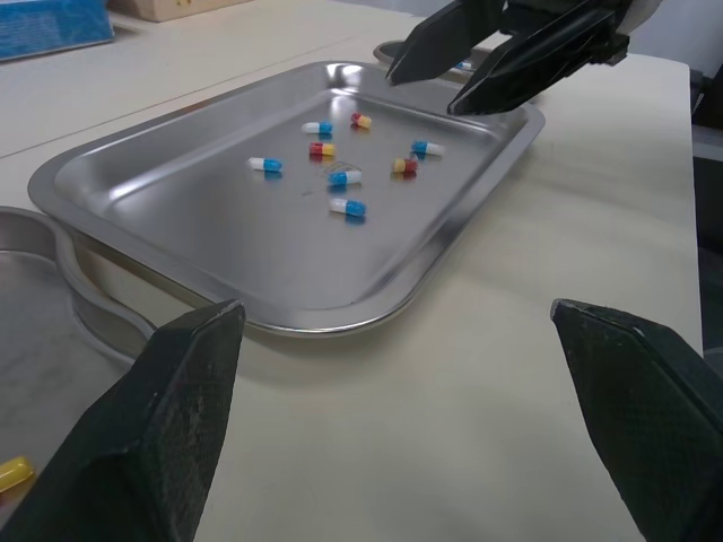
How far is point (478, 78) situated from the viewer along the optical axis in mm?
177

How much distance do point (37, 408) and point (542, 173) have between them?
29.9cm

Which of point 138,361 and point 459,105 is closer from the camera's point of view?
point 138,361

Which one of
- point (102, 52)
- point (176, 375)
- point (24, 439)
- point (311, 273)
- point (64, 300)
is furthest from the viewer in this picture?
point (102, 52)

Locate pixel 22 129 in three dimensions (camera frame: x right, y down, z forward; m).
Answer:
(-0.234, -0.100, 0.304)

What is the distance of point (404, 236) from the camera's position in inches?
9.15

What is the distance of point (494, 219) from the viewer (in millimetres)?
249

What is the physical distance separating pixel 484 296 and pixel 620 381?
0.120 metres

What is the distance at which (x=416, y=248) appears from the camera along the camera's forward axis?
0.220 meters

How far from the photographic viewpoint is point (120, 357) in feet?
0.491

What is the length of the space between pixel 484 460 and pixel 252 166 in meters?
0.225

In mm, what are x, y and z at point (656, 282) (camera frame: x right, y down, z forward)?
(144, 4, 215)

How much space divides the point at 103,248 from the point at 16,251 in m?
0.040

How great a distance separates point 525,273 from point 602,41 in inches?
4.03

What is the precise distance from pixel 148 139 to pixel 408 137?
182 millimetres

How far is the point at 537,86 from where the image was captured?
178 millimetres

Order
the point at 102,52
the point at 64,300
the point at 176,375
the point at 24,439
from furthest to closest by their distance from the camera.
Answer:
the point at 102,52 > the point at 64,300 > the point at 24,439 > the point at 176,375

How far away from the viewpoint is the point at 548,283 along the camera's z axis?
207 millimetres

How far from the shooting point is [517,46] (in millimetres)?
170

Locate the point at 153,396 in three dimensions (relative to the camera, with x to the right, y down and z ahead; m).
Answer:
(-0.028, 0.017, 0.061)

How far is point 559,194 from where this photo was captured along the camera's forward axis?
0.279 m

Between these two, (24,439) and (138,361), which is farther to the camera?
(24,439)

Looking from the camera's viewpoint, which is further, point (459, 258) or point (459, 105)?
point (459, 258)
